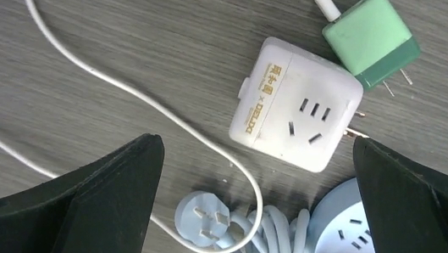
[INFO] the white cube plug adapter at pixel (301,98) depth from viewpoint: 0.170m
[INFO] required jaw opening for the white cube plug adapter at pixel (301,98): 0.058m
